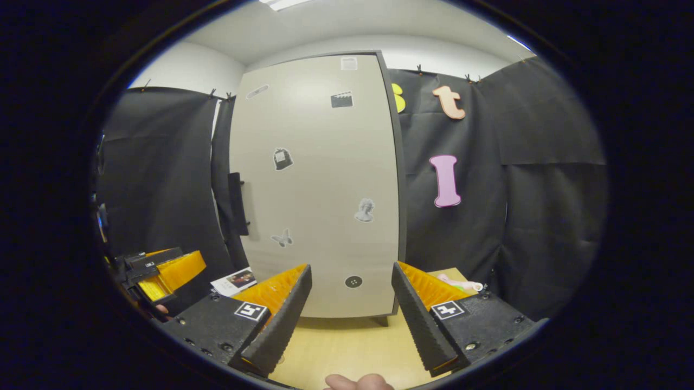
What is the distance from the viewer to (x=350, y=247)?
0.777ft

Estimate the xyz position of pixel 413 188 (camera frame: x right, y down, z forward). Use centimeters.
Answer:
(26.7, -5.1, 68.0)

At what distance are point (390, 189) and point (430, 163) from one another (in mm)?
540

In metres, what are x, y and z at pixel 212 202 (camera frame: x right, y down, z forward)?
(-0.655, 0.017, 0.648)

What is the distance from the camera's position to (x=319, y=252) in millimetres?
239

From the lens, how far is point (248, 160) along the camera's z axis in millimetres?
224

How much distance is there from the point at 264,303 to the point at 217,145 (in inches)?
35.47

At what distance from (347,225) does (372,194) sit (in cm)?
5.9

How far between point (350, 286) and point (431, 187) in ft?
1.904

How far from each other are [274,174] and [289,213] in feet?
0.218

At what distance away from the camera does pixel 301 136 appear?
0.219m

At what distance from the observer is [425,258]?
2.249ft

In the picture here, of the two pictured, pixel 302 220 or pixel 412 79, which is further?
pixel 412 79

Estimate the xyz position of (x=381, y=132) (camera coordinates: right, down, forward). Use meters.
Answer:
(0.044, -0.102, 0.216)

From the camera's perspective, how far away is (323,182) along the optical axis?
0.743ft

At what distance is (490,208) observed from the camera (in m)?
0.602

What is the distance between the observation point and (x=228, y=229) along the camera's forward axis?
694mm

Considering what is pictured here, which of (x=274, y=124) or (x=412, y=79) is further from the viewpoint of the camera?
(x=412, y=79)

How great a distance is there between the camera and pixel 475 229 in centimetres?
62.5

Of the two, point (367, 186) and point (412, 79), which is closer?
point (367, 186)

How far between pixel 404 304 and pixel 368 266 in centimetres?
14.6
